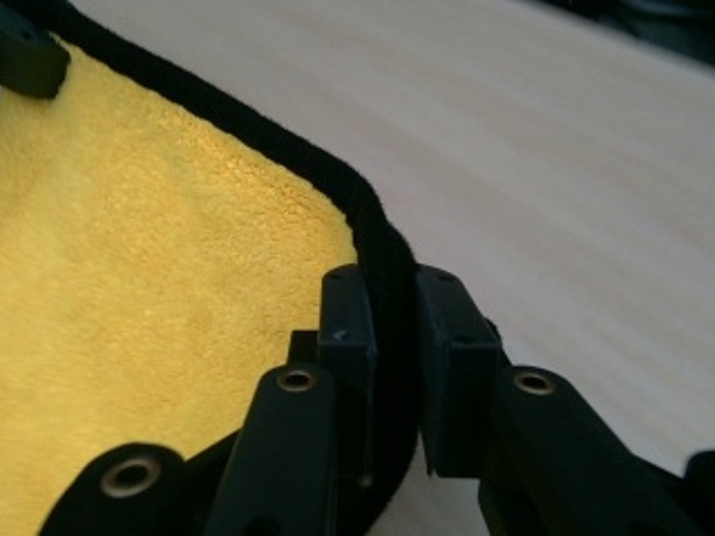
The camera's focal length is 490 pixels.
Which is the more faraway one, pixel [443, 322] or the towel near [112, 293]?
The towel near [112, 293], it's more distant.
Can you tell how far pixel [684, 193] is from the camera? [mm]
I'd estimate 215 millimetres.
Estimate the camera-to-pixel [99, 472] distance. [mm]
I'd estimate 53 millimetres.
